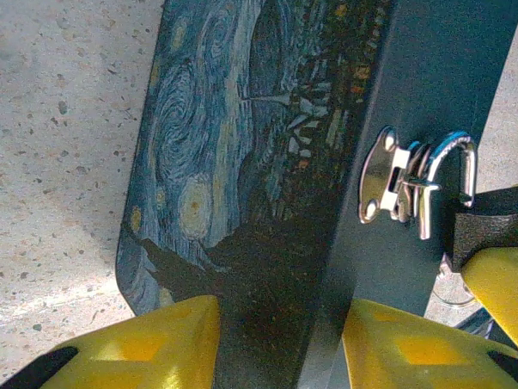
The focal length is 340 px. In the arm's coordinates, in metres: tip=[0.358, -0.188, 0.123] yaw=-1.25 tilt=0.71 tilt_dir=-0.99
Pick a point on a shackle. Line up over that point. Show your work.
Shackle: pixel (457, 158)
Where the gripper would land: (279, 315)
Offset right in the image ≈ 0.053 m
Offset up in the image ≈ 0.040 m
Image right, in the arm's axes = (cos(yaw), sin(yaw)) = (cos(-1.25), sin(-1.25)) = (0.315, -0.949)
Image up, in the arm's axes = (-sin(yaw), cos(yaw)) = (0.949, 0.315)
Move = offset right · image right + offset up · image up = 0.053 · (0.315, -0.949) + 0.040 · (0.949, 0.315) = (0.055, -0.038) m
New position = tip + move = (0.358, -0.188) + (0.055, -0.038) = (0.413, -0.226) m
Distance to move = √(0.055² + (-0.038)²) = 0.067 m
Lined up before moving (within 0.02 m)? 0.067 ≥ 0.02, so no
